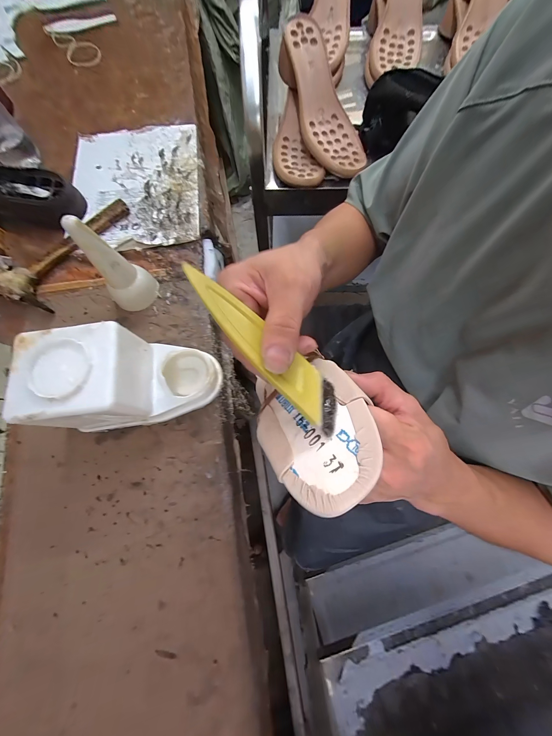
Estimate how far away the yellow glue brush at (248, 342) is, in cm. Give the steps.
Edges: (181, 267), (336, 410)
Real size across the view ~ 13.8 cm
Apparent size = sqrt((336 - 181)**2 + (410 - 267)**2) = 211 px
Focal length ~ 250 px
Distance from the camera = focal length * real size / apparent size = 250 * 13.8 / 211 = 16.4 cm
